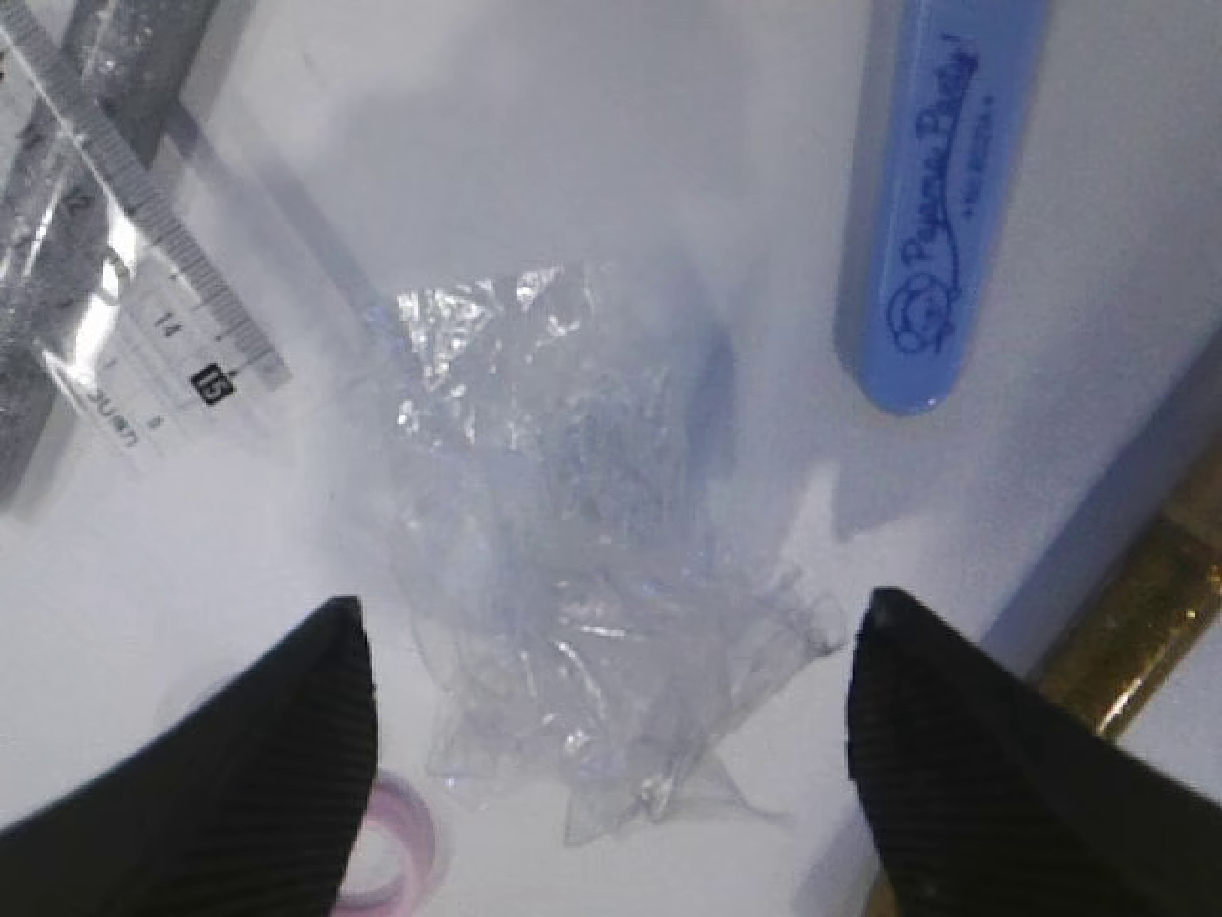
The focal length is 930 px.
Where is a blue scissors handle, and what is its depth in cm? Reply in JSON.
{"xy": [936, 191], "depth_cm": 13.0}
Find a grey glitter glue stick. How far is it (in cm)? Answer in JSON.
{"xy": [146, 81], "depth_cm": 13.1}
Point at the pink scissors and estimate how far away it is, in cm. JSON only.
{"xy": [392, 862], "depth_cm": 17.5}
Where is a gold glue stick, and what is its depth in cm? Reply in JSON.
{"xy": [1127, 612], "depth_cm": 14.3}
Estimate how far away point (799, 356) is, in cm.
14.4
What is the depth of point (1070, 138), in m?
0.133
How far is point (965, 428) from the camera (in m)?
0.146
